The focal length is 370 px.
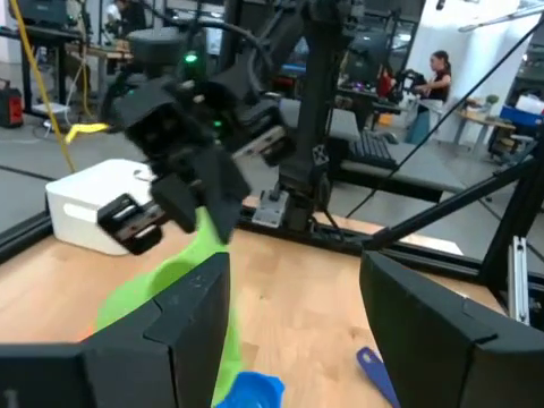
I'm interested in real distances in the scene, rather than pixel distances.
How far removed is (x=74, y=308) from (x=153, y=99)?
0.925ft

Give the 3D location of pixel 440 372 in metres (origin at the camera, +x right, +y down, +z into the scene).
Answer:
(0.031, 0.031, 0.067)

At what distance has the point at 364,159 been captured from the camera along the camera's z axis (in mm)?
1065

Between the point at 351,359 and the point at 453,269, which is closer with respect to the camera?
the point at 351,359

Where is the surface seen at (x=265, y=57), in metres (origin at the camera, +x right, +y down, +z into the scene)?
(-0.008, -0.173, 0.432)

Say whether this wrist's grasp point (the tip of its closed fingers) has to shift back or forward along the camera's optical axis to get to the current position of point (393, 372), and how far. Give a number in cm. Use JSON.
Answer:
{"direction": "back", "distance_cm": 2.4}

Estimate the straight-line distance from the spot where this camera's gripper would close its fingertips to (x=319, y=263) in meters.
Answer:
0.53

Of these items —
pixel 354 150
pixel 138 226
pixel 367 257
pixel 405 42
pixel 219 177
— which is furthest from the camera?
pixel 405 42

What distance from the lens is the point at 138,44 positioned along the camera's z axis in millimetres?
309

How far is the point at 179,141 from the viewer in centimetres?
31.0

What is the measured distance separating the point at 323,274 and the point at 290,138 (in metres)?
0.33

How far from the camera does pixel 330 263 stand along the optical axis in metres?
0.64

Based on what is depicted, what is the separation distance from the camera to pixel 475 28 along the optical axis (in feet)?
15.24

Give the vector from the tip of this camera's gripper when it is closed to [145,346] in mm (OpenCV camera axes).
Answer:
(-27, 1, -55)

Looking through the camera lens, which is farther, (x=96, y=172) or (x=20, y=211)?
(x=20, y=211)

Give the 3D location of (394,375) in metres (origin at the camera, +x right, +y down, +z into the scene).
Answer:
(0.029, 0.040, 0.085)

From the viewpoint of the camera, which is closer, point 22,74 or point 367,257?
point 367,257

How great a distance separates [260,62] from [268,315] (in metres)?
0.32

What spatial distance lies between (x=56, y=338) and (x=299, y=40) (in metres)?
0.45

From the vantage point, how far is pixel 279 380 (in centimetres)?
35.3

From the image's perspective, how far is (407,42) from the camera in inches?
190.28

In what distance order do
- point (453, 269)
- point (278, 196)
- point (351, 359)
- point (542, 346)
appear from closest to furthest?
point (542, 346), point (351, 359), point (453, 269), point (278, 196)

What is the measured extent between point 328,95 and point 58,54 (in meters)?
4.60

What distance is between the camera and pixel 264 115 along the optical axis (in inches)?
12.16

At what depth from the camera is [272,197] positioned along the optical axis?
0.78 meters

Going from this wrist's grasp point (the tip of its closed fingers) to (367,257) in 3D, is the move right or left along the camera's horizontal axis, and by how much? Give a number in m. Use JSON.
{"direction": "right", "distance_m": 0.019}

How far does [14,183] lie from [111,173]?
2.54 m
